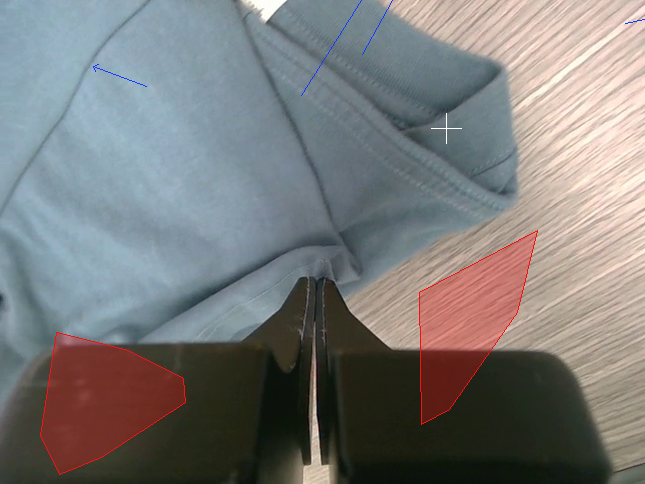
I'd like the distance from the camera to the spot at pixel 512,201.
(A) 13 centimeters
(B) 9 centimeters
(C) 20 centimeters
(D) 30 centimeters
A
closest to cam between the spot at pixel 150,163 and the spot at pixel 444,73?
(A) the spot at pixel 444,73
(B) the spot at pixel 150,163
A
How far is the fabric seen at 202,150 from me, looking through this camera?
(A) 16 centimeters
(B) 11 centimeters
A
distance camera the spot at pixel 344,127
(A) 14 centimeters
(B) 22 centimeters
A
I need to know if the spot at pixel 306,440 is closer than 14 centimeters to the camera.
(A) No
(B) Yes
B
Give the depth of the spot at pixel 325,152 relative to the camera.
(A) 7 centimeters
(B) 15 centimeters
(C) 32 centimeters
B
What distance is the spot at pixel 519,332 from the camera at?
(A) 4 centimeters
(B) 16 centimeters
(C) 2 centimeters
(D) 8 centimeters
B
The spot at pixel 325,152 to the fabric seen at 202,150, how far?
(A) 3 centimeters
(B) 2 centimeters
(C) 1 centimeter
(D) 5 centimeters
D
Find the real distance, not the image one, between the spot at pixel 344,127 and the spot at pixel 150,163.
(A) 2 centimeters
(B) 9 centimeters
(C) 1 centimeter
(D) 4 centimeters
B
